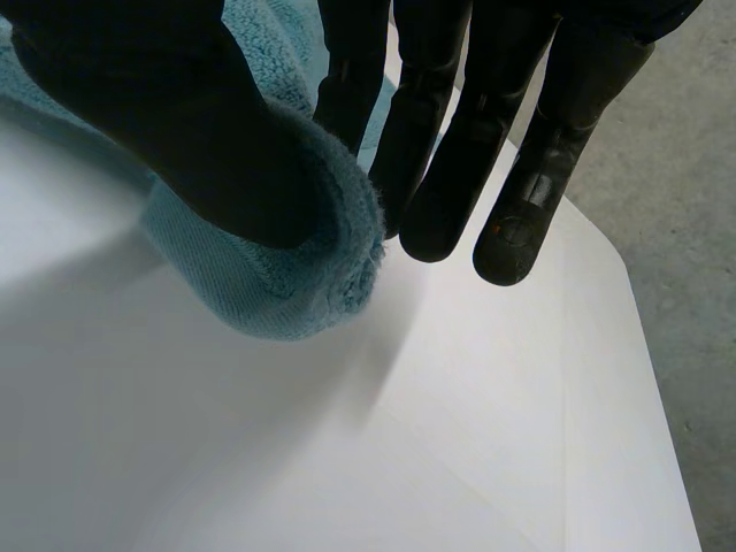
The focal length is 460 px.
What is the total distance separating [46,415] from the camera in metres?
0.106

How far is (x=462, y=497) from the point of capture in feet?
0.561

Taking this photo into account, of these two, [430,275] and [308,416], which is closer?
[308,416]

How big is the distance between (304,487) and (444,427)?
0.074m

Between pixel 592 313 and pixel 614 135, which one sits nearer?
pixel 592 313

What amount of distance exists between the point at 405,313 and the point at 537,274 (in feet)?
0.609

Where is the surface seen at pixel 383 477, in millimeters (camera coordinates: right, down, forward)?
(7, 70, 153)

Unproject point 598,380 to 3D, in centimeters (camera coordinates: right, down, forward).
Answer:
(16.8, 7.7, 32.2)

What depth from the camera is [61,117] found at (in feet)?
0.504

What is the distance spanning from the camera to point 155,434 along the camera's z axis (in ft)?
0.387

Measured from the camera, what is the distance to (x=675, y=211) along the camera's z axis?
0.594 metres

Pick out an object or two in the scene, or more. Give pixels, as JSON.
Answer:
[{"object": "towel", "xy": [289, 277]}]

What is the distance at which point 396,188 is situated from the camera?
0.451 ft

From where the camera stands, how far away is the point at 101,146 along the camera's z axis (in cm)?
16.2

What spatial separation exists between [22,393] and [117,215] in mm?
65

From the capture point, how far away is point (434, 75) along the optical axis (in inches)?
5.19

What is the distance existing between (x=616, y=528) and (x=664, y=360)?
0.573 m

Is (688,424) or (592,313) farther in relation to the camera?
(688,424)
